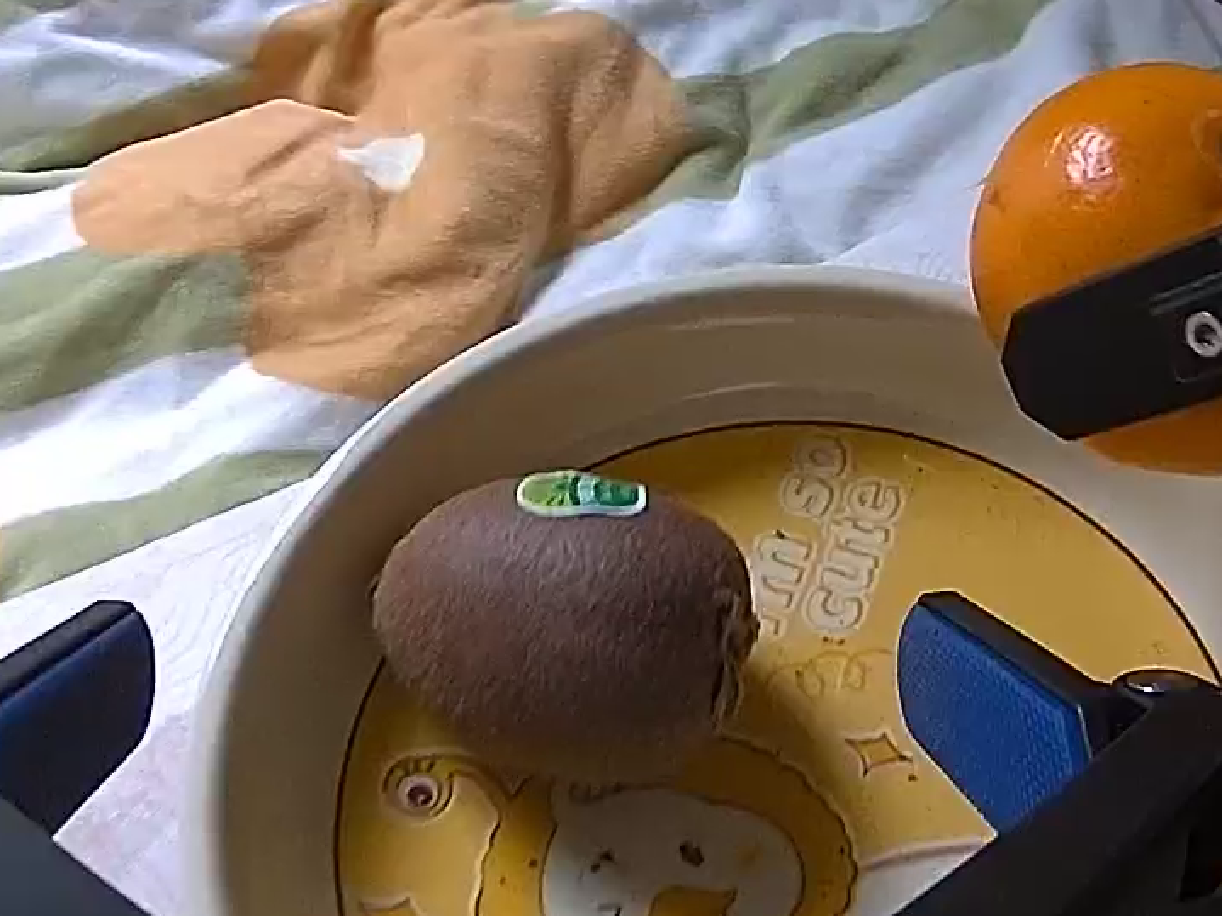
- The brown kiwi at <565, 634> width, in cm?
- Roughly 6 cm
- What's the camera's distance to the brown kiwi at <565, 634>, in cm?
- Roughly 18 cm
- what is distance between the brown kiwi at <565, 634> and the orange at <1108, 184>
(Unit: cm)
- Roughly 10 cm
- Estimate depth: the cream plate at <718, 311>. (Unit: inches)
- Roughly 9 in
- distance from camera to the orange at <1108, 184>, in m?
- Roughly 0.15 m
